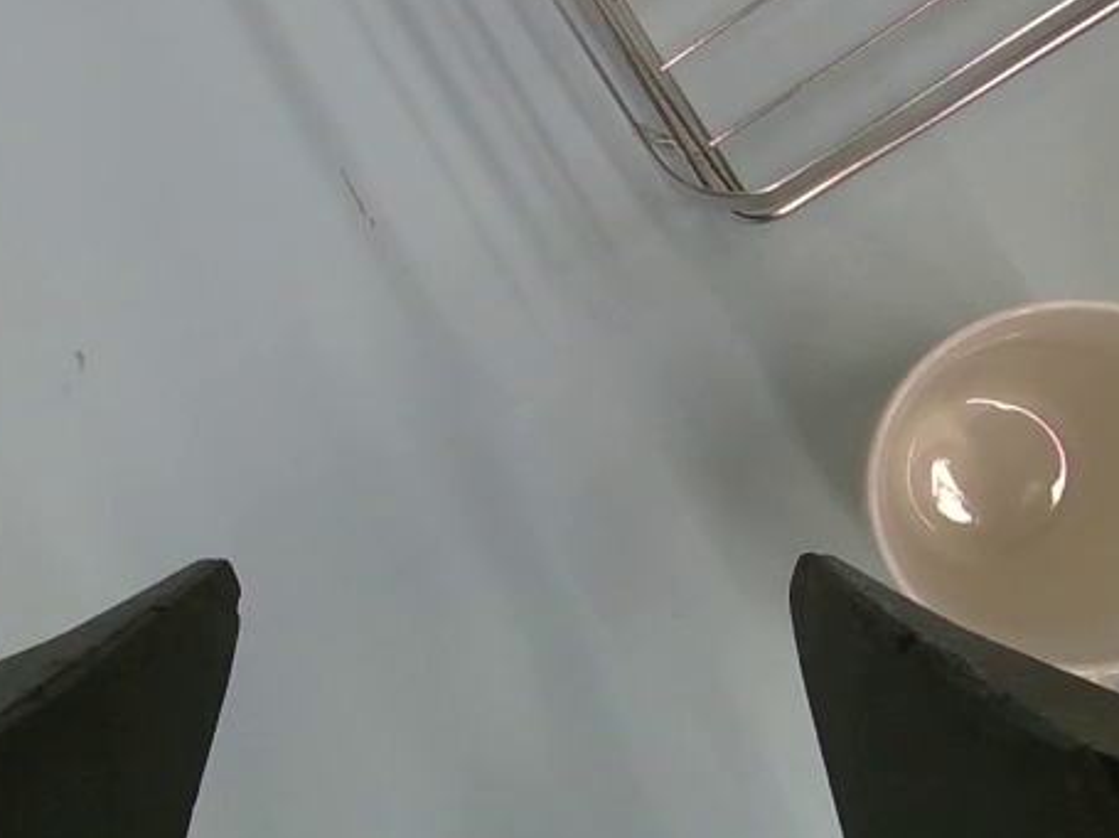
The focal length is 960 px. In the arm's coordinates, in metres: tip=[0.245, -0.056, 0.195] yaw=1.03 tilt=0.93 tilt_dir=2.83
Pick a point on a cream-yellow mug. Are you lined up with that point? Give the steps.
Cream-yellow mug: at (1075, 482)
Going straight down, the gripper lands at: (671, 528)
Error right in the picture ≈ 0.119 m
Error up in the picture ≈ 0.014 m
Picture right, in the arm's axes = (cos(yaw), sin(yaw)) = (cos(1.03), sin(1.03)) = (0.515, 0.857)
Picture up, in the arm's axes = (-sin(yaw), cos(yaw)) = (-0.857, 0.515)
Move = error right * picture right + error up * picture up = 0.119 * (0.515, 0.857) + 0.014 * (-0.857, 0.515) = (0.049, 0.109) m
Target = tip + move = (0.245, -0.056) + (0.049, 0.109) = (0.294, 0.053) m
Distance to move = sqrt(0.049^2 + 0.109^2) = 0.120 m
Lined up (within 0.02 m)? 0.120 >= 0.02, so no
